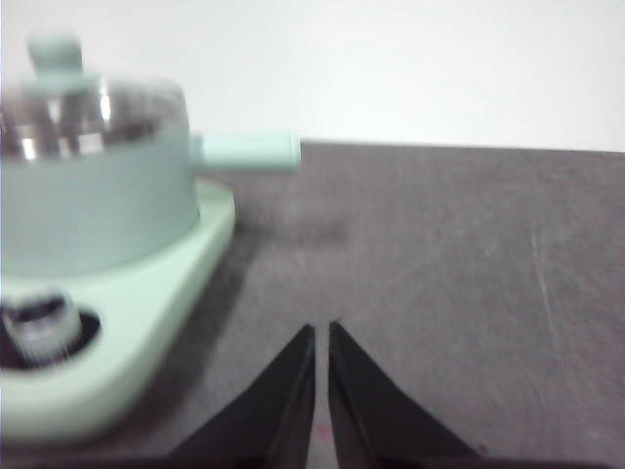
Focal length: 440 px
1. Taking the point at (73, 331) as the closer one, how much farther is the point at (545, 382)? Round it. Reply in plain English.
Roughly 5 centimetres.
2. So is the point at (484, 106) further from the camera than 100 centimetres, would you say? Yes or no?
no
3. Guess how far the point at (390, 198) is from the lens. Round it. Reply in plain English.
About 53 centimetres.
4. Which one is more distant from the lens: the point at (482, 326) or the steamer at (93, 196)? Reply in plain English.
The point at (482, 326).
